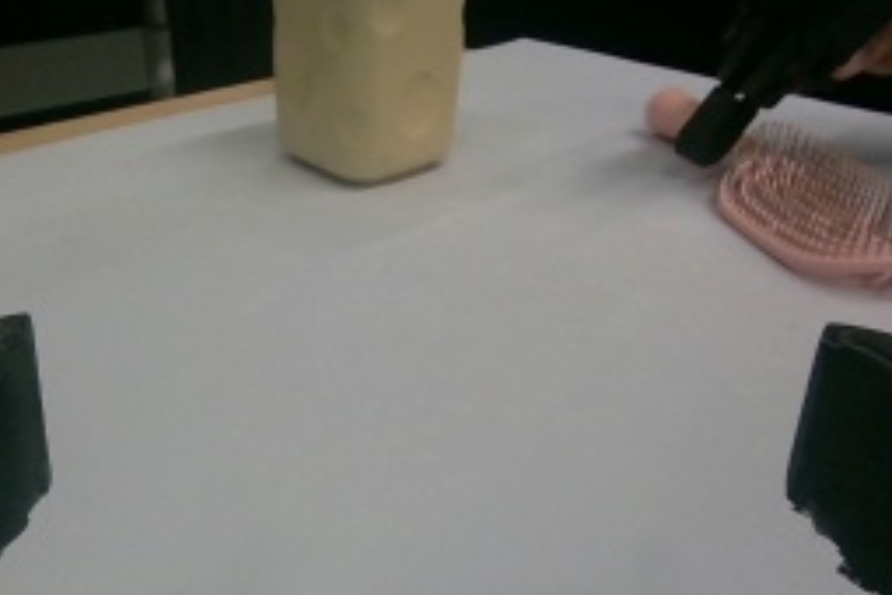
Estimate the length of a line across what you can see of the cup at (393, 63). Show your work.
Actual span ≈ 9.9 cm
Opposite edges: (274, 63), (459, 63)
Apparent span = 459 − 274 = 185 px
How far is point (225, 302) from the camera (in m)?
0.304
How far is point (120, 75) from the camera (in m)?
1.867
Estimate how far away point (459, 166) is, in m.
0.442
